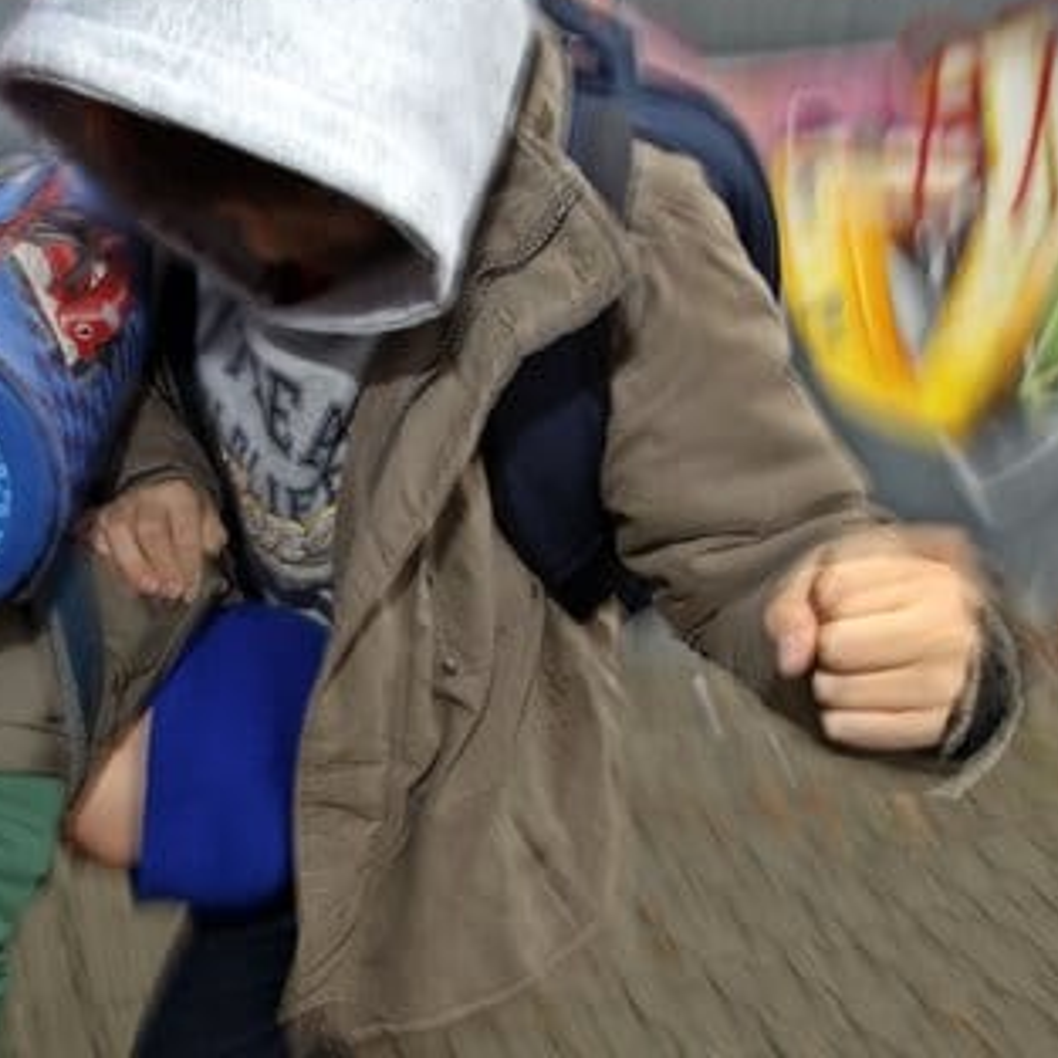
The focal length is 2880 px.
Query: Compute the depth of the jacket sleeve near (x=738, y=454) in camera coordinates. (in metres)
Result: About 1.34 metres
